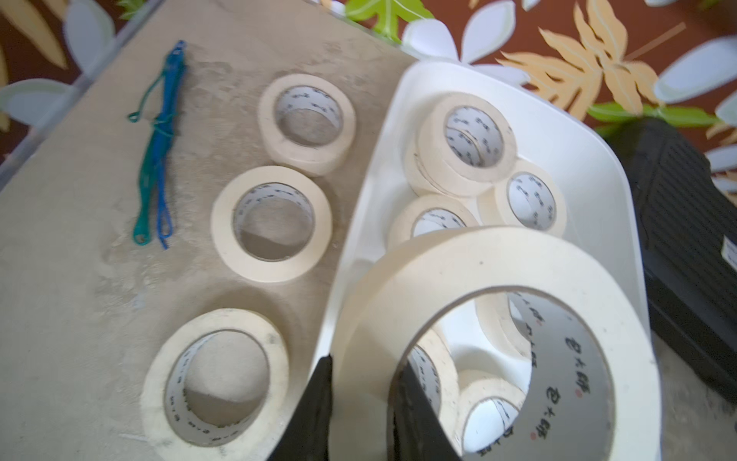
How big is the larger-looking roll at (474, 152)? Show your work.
True size ≈ 11.5 cm
Edge pixels: (425, 120), (508, 174)
Apparent size = √((508 − 425)² + (174 − 120)²) = 99 px
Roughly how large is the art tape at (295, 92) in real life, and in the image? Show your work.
True size ≈ 11.2 cm
Edge pixels: (258, 104), (352, 141)
Apparent size = √((352 − 258)² + (141 − 104)²) = 101 px
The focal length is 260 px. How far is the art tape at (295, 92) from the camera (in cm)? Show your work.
Distance from the camera = focal length × true size / apparent size = 260 × 11.2 / 101 = 28.8 cm
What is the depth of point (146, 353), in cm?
23.7
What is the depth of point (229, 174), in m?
0.301
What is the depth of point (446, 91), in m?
0.335
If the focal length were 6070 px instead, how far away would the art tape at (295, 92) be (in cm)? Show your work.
Distance from the camera = focal length × true size / apparent size = 6070 × 11.2 / 101 = 673.1 cm
